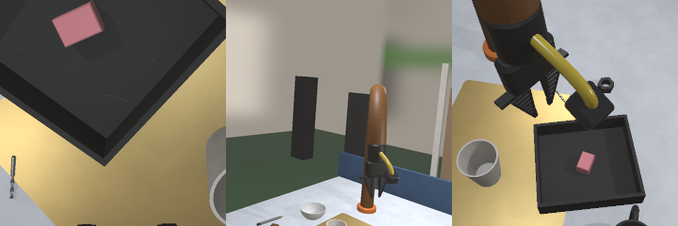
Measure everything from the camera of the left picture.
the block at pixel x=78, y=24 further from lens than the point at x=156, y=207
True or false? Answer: false
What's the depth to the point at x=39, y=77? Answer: 315 millimeters
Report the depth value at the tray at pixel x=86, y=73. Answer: 311 millimeters
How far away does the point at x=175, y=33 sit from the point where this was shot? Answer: 290 millimeters
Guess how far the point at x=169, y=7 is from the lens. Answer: 281 millimeters
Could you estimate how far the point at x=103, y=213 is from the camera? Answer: 380 millimeters
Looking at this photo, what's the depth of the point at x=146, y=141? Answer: 339 millimeters
